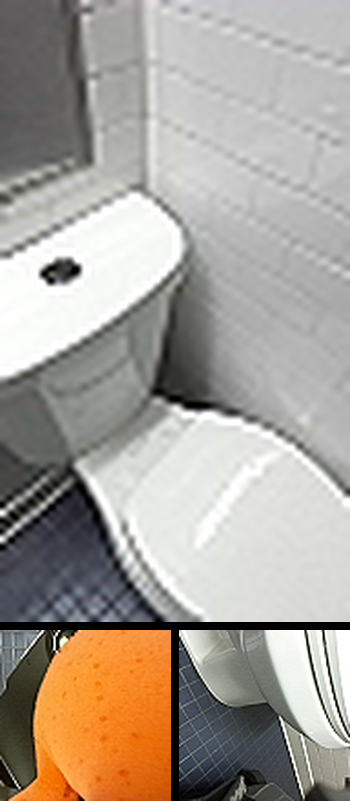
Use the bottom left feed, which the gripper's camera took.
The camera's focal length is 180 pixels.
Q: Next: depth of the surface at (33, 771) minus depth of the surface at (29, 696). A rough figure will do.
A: Estimated 7 cm.
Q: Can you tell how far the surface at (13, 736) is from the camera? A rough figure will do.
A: Somewhere near 42 cm.
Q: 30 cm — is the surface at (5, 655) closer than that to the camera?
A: No
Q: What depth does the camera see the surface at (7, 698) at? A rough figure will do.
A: It's roughly 41 cm from the lens.
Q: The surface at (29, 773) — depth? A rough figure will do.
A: Maybe 43 cm.
